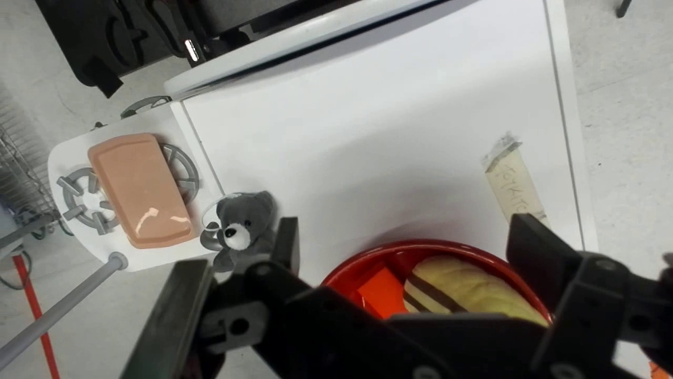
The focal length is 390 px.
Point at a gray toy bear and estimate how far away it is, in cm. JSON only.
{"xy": [244, 236], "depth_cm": 26.3}
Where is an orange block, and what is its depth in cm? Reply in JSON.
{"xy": [381, 290], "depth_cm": 28.4}
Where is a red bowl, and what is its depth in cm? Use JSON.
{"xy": [358, 265], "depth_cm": 24.7}
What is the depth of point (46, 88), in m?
1.163
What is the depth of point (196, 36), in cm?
34.2
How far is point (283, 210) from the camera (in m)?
0.296
